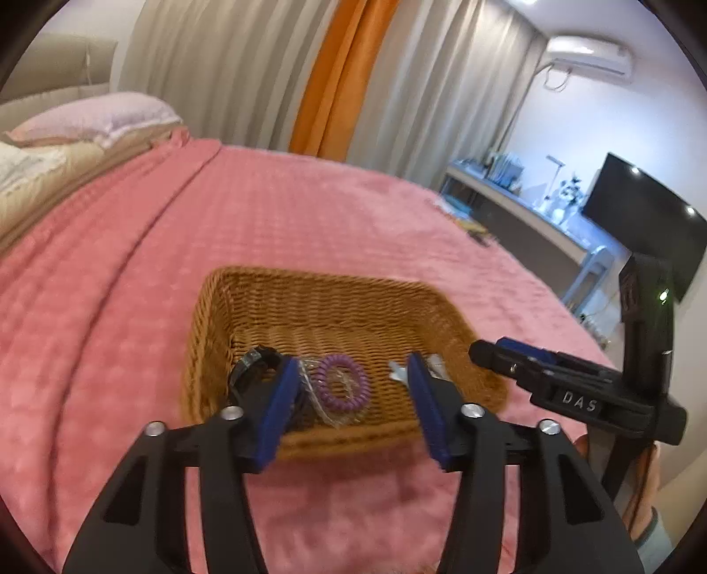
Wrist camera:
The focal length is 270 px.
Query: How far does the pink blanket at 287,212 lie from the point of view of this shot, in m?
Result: 0.564 metres.
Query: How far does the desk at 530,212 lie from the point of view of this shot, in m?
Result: 1.308 metres.
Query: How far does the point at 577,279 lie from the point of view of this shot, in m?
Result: 1.090 metres.
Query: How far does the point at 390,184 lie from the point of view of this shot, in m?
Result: 1.168 metres.
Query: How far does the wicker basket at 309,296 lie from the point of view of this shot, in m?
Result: 0.295 metres.
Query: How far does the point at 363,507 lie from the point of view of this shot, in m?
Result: 0.166 metres.
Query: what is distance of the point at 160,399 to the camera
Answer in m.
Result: Somewhere near 0.179 metres.
